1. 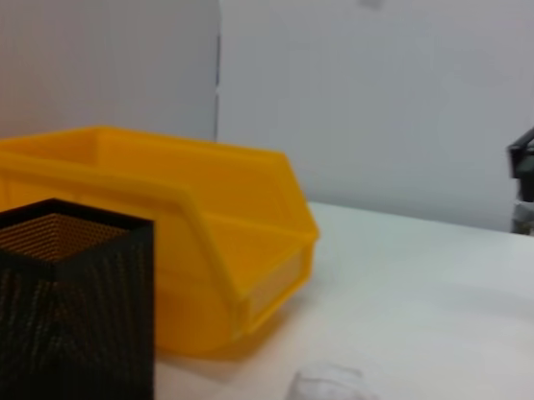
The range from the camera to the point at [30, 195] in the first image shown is 0.396 m.
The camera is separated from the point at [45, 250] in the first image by 0.325 m.
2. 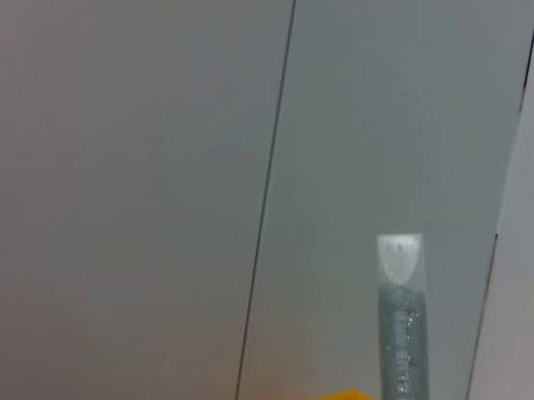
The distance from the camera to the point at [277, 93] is 0.387 m.
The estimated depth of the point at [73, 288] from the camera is 0.302 m.
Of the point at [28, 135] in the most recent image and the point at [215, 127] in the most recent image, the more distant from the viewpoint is the point at [215, 127] in the most recent image.
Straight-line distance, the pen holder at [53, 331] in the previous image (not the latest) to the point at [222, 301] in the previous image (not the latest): 0.115 m.
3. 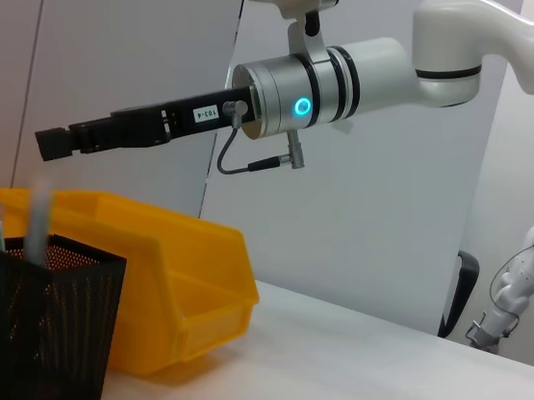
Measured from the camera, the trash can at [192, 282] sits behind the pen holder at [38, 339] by 0.229 m.
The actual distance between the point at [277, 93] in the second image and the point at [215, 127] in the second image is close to 0.058 m.
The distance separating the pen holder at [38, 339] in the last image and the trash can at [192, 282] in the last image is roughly 0.239 m.
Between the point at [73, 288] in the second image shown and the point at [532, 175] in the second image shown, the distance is 0.558 m.
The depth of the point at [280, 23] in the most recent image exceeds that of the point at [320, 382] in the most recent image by 0.352 m.
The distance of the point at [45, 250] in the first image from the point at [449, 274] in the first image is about 0.385 m.
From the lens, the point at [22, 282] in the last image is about 0.370 m away.
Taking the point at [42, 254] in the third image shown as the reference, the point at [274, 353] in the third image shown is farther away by 0.187 m.
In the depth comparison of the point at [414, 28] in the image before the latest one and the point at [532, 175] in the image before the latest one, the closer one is the point at [414, 28] in the image before the latest one.
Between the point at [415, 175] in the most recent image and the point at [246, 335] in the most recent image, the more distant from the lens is the point at [415, 175] in the most recent image.
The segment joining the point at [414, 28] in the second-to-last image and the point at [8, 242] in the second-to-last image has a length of 0.365 m.
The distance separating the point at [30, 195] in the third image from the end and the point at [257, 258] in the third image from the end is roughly 0.176 m.
